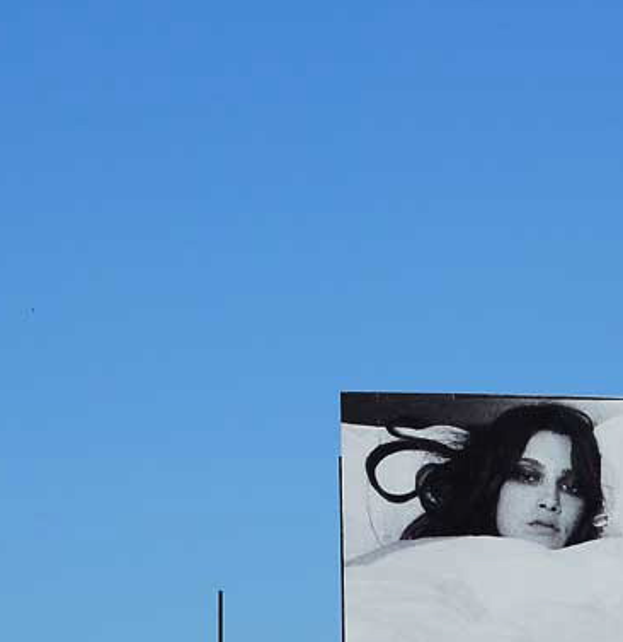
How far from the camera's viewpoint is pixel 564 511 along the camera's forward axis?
37.3m

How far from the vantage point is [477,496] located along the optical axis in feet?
122

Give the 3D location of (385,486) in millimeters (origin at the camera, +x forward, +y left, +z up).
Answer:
(36719, -1233, -2753)

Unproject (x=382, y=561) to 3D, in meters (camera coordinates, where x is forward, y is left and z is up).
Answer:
(36.46, -1.17, -3.98)

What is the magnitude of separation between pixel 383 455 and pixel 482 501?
1.89 meters

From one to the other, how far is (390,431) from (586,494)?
359cm

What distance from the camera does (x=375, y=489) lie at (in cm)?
3669

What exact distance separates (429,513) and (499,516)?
48.7 inches

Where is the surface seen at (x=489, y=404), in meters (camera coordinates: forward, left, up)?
(37.54, -3.03, -1.42)

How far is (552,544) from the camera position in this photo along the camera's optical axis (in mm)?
37204

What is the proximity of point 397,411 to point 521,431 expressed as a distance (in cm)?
222

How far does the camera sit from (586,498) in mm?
37458

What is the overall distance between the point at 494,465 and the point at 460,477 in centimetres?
64

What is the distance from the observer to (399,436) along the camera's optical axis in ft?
121

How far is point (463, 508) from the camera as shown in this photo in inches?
1458

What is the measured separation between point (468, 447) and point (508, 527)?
1.51 meters

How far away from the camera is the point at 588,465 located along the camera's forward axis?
3754 cm

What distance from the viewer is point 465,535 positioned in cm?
3692
